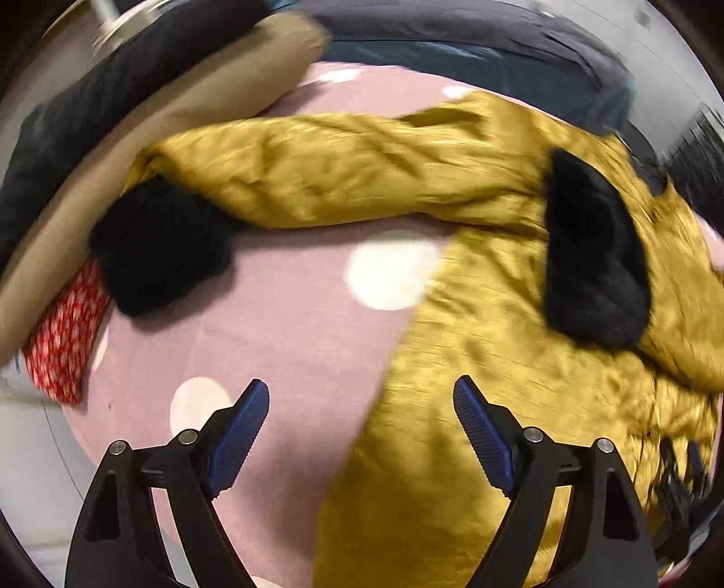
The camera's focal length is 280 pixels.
Next: the spot at (x=453, y=451) or the spot at (x=527, y=131), which is closer to the camera?
the spot at (x=453, y=451)

Next: the spot at (x=235, y=233) or the spot at (x=252, y=213), which is closer to the camera?
the spot at (x=252, y=213)

Next: the spot at (x=292, y=317) or the spot at (x=460, y=304), which is closer to the camera?
the spot at (x=460, y=304)

The spot at (x=453, y=451) from the spot at (x=252, y=213), distance (mm)?
217 mm

Length of the straight line joining the spot at (x=235, y=233) and the spot at (x=460, y=304) (mm)?
208 mm

what is distance of the spot at (x=402, y=365) to the camera
Use mm.
162 mm

